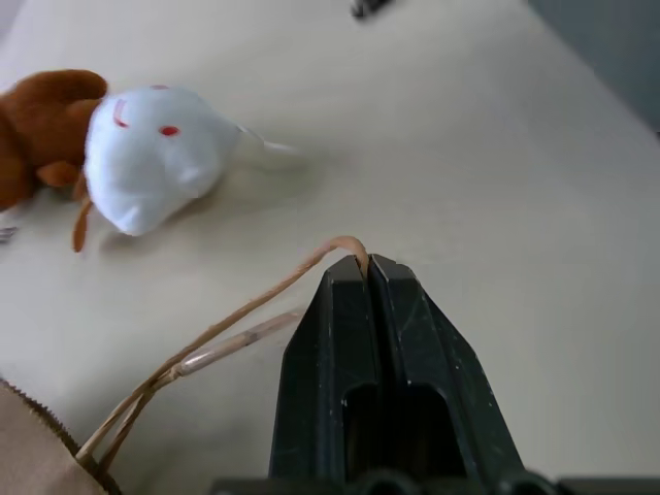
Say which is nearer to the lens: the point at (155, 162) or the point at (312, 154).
The point at (155, 162).

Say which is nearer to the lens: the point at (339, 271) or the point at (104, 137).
The point at (339, 271).

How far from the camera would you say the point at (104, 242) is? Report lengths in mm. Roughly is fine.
~209 millimeters.

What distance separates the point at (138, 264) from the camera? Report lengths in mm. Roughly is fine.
~198 millimeters.

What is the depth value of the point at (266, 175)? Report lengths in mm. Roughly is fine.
~212 millimeters.

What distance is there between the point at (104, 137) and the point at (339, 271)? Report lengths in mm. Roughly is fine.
~144 millimeters.

